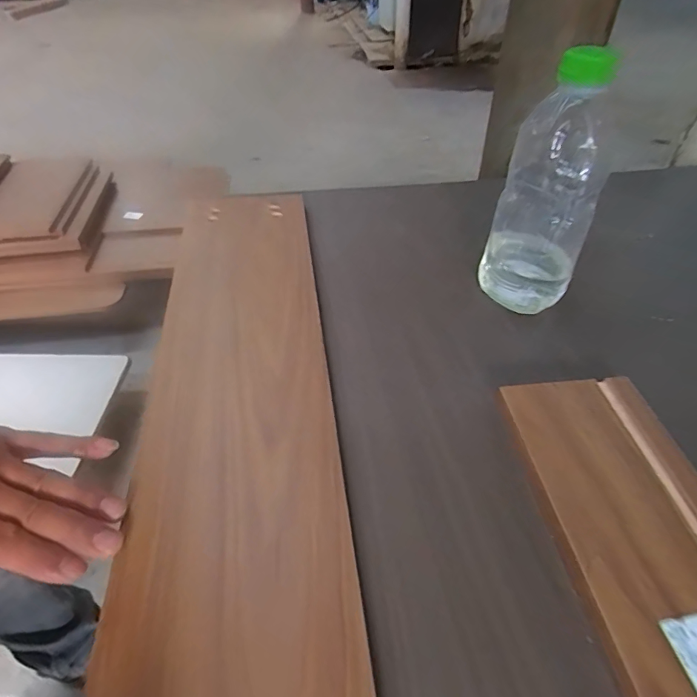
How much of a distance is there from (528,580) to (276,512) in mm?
165

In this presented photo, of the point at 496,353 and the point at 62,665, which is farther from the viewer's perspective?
the point at 62,665

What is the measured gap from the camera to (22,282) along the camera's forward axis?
1290 millimetres

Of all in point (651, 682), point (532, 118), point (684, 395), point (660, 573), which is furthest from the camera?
point (684, 395)

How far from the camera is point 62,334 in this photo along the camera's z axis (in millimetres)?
1283

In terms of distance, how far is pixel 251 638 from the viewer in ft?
0.801

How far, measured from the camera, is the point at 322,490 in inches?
11.92

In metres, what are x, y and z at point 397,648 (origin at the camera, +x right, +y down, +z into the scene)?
(0.028, 0.173, 0.261)

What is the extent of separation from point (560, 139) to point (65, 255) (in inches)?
54.73

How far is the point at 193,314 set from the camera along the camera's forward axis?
0.430 meters

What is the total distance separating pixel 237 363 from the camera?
0.388 meters

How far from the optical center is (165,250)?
1365 millimetres

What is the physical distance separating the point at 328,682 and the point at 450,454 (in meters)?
0.166

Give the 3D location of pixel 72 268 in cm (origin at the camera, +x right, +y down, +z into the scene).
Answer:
(-80.8, -23.3, 132.5)

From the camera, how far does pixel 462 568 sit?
0.291m

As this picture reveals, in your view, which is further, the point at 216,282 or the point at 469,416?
the point at 216,282

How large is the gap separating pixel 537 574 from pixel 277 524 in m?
0.167

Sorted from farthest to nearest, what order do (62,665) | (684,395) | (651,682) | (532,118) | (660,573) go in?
1. (62,665)
2. (684,395)
3. (532,118)
4. (660,573)
5. (651,682)

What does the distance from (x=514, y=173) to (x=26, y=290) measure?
1.389 meters

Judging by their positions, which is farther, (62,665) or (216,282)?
(62,665)

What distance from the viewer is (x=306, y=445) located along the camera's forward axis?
32.8 cm

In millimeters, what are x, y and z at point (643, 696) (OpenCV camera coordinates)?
(149, 175, 228)

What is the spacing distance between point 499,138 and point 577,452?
0.649 m
